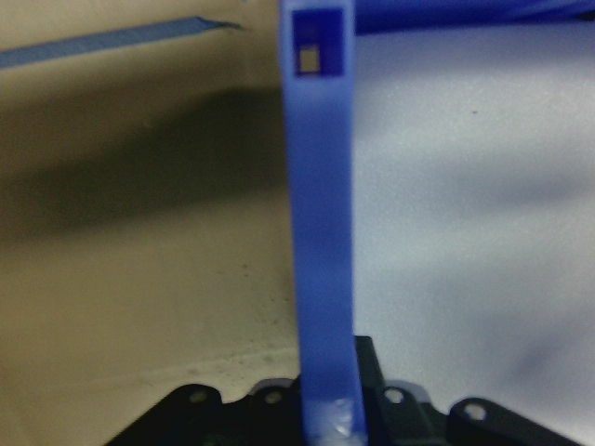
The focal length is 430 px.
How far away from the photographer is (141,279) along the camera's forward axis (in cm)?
30.6

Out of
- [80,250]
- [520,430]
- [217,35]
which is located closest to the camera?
[520,430]

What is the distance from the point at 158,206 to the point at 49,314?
11.7 centimetres

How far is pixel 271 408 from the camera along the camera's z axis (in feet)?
0.365

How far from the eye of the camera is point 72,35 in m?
0.251

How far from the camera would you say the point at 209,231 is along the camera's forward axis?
297 millimetres

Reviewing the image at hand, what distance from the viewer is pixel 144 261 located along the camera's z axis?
30.2 centimetres

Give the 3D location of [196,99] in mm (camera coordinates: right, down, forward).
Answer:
(-65, -77, 268)

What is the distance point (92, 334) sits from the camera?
0.318 metres

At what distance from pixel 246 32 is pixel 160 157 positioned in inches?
3.74

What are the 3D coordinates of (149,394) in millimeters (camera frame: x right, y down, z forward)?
(-120, 135, 339)

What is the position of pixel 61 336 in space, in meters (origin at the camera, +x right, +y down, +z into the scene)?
(-0.177, 0.084, 0.317)

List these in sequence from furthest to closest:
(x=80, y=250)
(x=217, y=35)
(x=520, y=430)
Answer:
(x=80, y=250) → (x=217, y=35) → (x=520, y=430)

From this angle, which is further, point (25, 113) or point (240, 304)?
point (240, 304)

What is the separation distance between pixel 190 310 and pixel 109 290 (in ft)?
0.192

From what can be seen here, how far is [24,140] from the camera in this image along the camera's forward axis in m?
0.269

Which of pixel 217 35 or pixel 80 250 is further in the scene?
pixel 80 250

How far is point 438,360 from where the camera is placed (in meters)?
0.250

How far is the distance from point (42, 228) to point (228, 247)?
124 millimetres

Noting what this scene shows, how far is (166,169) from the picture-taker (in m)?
0.281

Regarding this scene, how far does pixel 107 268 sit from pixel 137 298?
30 millimetres

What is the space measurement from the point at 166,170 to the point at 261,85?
8.2cm
